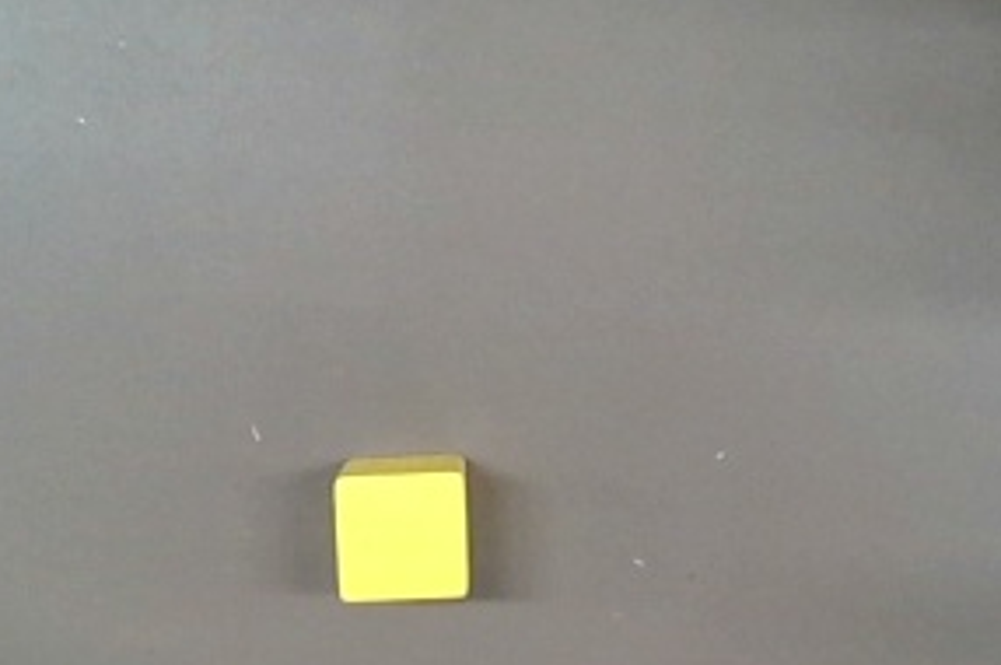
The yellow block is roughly 5 centimetres across.
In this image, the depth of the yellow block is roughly 52 centimetres.
